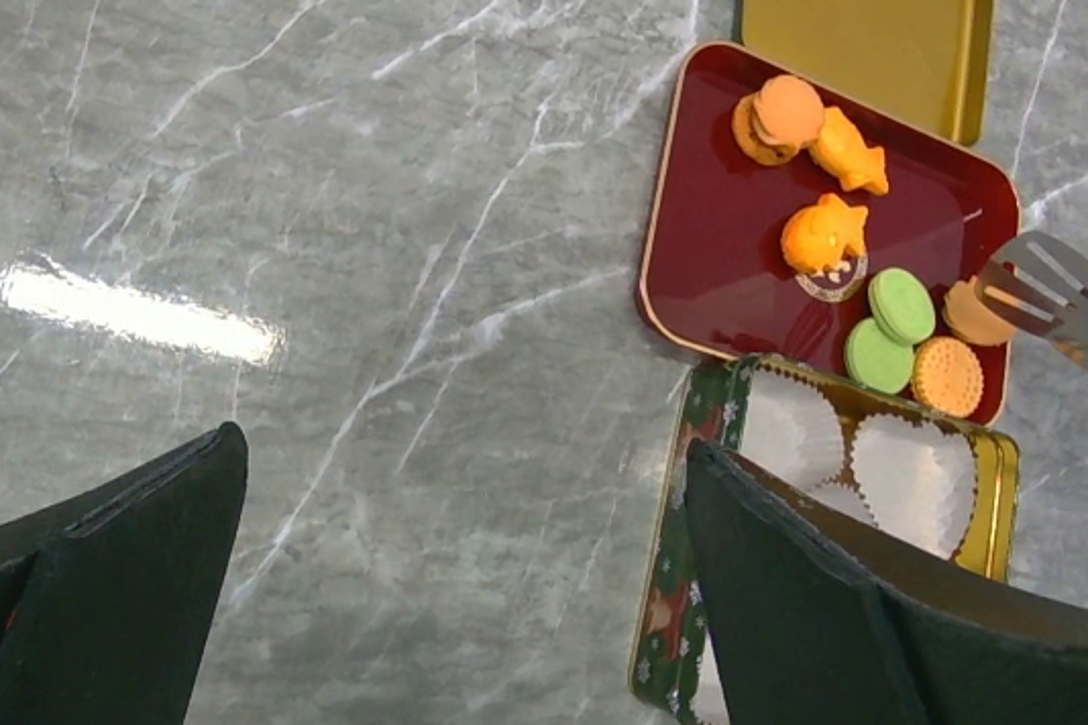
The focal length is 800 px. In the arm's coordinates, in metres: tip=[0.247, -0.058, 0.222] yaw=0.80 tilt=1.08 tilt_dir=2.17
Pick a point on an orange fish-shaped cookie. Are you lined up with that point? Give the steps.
Orange fish-shaped cookie: pixel (826, 231)
Going straight down, the gripper lands at: (314, 471)
Error right in the picture ≈ 0.259 m
Error up in the picture ≈ 0.131 m
Picture right, in the arm's axes = (cos(yaw), sin(yaw)) = (cos(0.80), sin(0.80)) = (0.697, 0.717)
Picture up, in the arm's axes = (-sin(yaw), cos(yaw)) = (-0.717, 0.697)
Move = error right × picture right + error up × picture up = 0.259 × (0.697, 0.717) + 0.131 × (-0.717, 0.697) = (0.087, 0.277) m
Goal = tip + move = (0.247, -0.058) + (0.087, 0.277) = (0.334, 0.219) m
Distance to move = √(0.087² + 0.277²) = 0.290 m
Lined up (within 0.02 m)? 0.290 ≥ 0.02, so no
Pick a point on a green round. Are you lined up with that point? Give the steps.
Green round: pixel (879, 361)
Going straight down, the gripper lands at: (314, 471)
Error right in the picture ≈ 0.300 m
Error up in the picture ≈ 0.066 m
Picture right, in the arm's axes = (cos(yaw), sin(yaw)) = (cos(0.80), sin(0.80)) = (0.697, 0.717)
Picture up, in the arm's axes = (-sin(yaw), cos(yaw)) = (-0.717, 0.697)
Move = error right × picture right + error up × picture up = 0.300 × (0.697, 0.717) + 0.066 × (-0.717, 0.697) = (0.162, 0.261) m
Goal = tip + move = (0.247, -0.058) + (0.162, 0.261) = (0.409, 0.203) m
Distance to move = √(0.162² + 0.261²) = 0.307 m
Lined up (within 0.02 m)? 0.307 ≥ 0.02, so no
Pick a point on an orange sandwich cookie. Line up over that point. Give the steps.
Orange sandwich cookie: pixel (948, 367)
Going straight down, the gripper lands at: (314, 471)
Error right in the picture ≈ 0.347 m
Error up in the picture ≈ 0.064 m
Picture right, in the arm's axes = (cos(yaw), sin(yaw)) = (cos(0.80), sin(0.80)) = (0.697, 0.717)
Picture up, in the arm's axes = (-sin(yaw), cos(yaw)) = (-0.717, 0.697)
Move = error right × picture right + error up × picture up = 0.347 × (0.697, 0.717) + 0.064 × (-0.717, 0.697) = (0.196, 0.293) m
Goal = tip + move = (0.247, -0.058) + (0.196, 0.293) = (0.443, 0.235) m
Distance to move = √(0.196² + 0.293²) = 0.353 m
Lined up before the move (within 0.02 m)? 0.353 ≥ 0.02, so no
